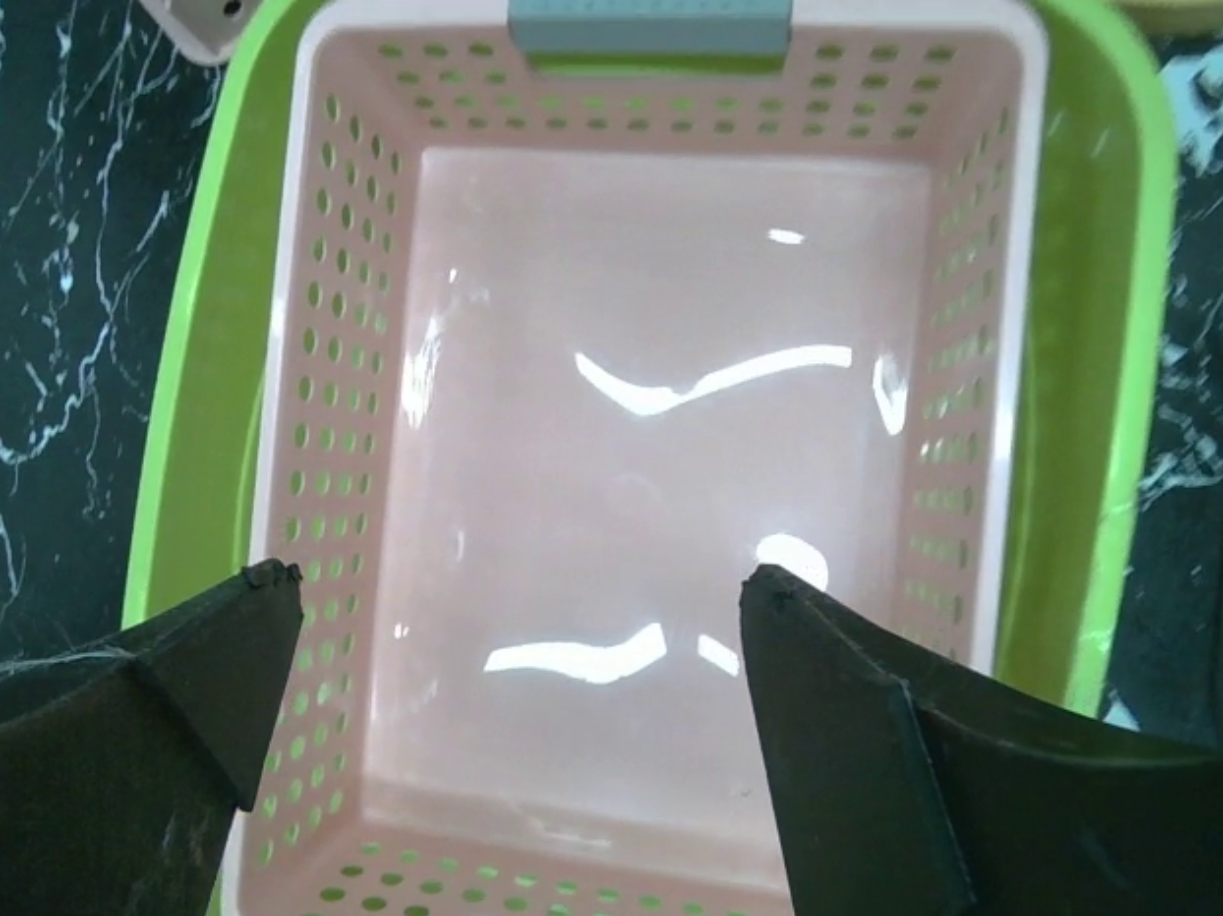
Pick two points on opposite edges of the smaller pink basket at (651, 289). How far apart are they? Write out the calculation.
True size ≈ 20.7 cm
Edges: (261, 441), (1006, 500)
Size in pixels = sqrt((1006 - 261)^2 + (500 - 441)^2) = 747 px
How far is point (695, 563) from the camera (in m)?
0.31
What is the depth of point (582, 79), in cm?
26.9
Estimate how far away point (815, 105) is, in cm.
26.9
